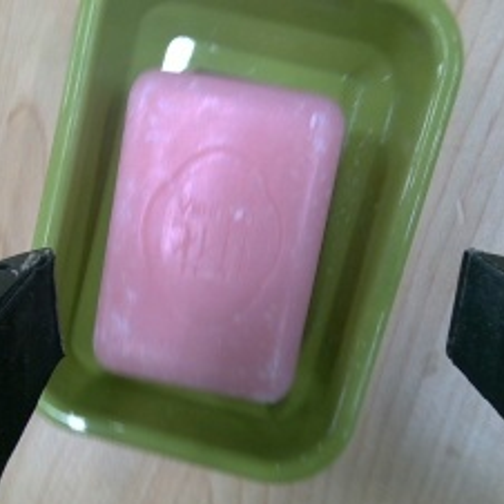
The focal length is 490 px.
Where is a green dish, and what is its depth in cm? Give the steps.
Location: (366, 52)
Opposite edges: (47, 179), (407, 251)
Size in pixels = sqrt((407 - 47)**2 + (251 - 179)**2) = 367 px
Real size ~ 9.1 cm
Distance = focal length * real size / size in pixels = 490 * 9.1 / 367 = 12.1 cm
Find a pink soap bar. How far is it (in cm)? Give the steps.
Location: (230, 157)
Opposite edges: (185, 384), (242, 82)
Size in pixels = sqrt((242 - 185)**2 + (384 - 82)**2) = 307 px
Real size ~ 7.2 cm
Distance = focal length * real size / size in pixels = 490 * 7.2 / 307 = 11.5 cm
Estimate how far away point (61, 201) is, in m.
0.122
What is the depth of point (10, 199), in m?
0.160
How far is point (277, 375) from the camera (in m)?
0.117
